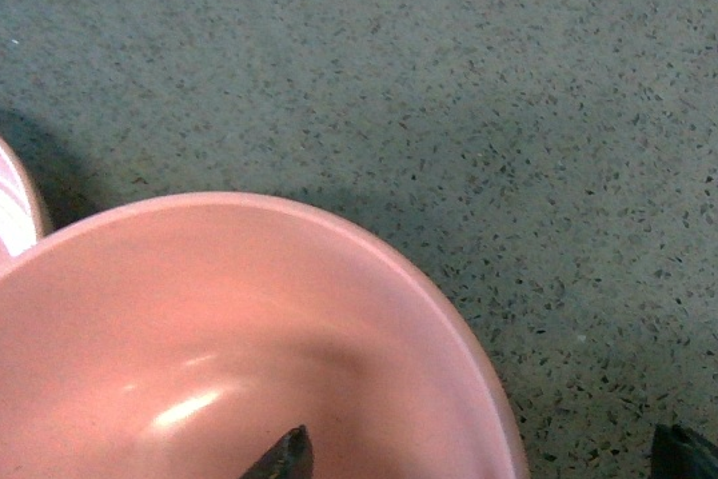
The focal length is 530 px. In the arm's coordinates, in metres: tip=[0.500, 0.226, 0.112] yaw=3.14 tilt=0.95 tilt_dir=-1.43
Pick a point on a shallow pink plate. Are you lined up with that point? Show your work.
Shallow pink plate: at (172, 330)
Where the gripper would land, going straight down: (463, 439)
Offset right in the image ≈ -0.076 m
Offset up in the image ≈ 0.033 m
Image right, in the arm's axes = (cos(yaw), sin(yaw)) = (cos(3.14), sin(3.14)) = (-1.000, 0.002)
Image up, in the arm's axes = (-sin(yaw), cos(yaw)) = (-0.002, -1.000)
Move = offset right × image right + offset up × image up = -0.076 × (-1.000, 0.002) + 0.033 × (-0.002, -1.000) = (0.076, -0.033) m
Goal = tip + move = (0.500, 0.226) + (0.076, -0.033) = (0.576, 0.193) m
Length of the move = √(0.076² + (-0.033)²) = 0.083 m
Lined up (within 0.02 m)? 0.083 ≥ 0.02, so no
